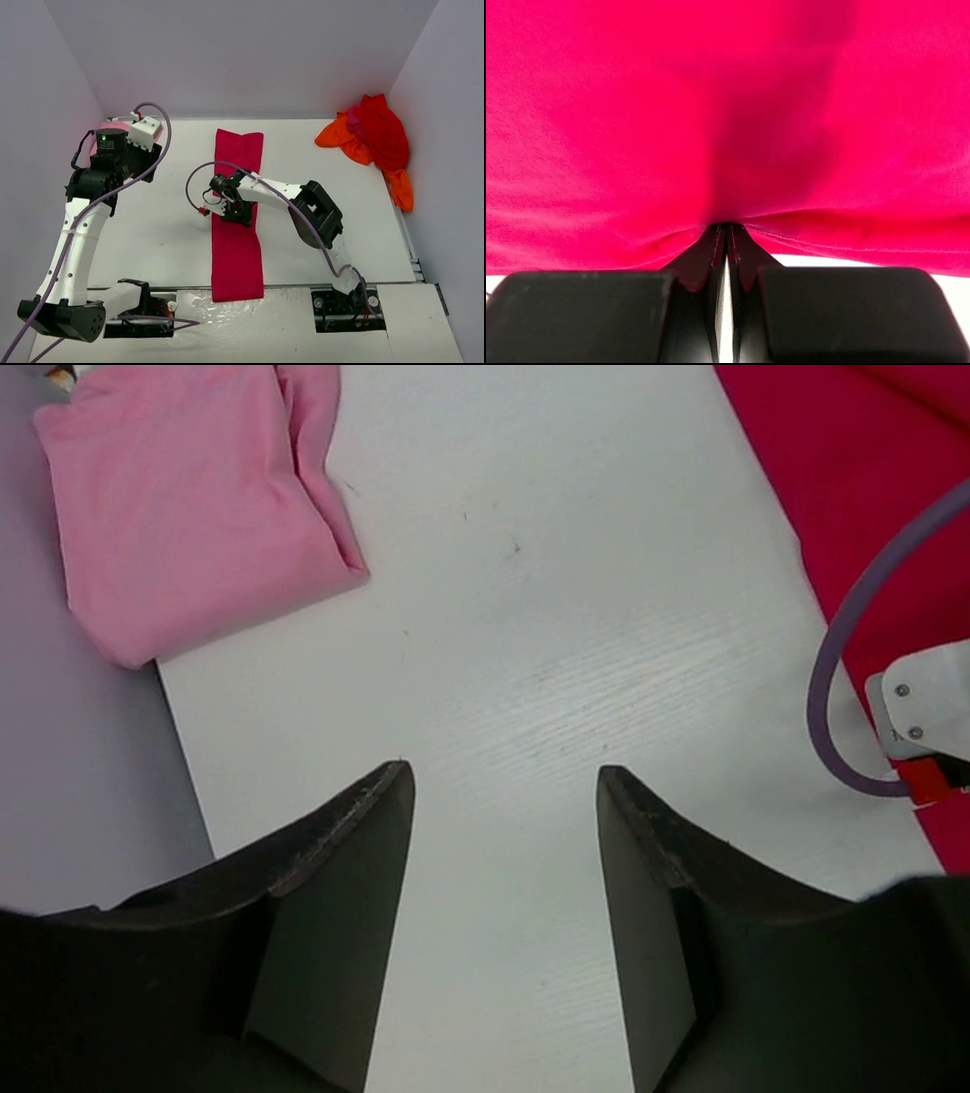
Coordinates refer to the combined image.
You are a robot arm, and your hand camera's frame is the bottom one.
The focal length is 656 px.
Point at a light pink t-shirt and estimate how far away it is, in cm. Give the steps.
Pixel: (184, 491)
Opposite edges: (58, 534), (332, 430)
Apparent span = √((332 - 58)² + (534 - 430)²) = 293 px
Actual span ≈ 21.9 cm
Depth = focal length × actual span / apparent span = 656 × 21.9 / 293 = 49.0 cm
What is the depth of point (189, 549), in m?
0.45
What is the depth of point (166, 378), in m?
0.49
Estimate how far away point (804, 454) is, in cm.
40.1
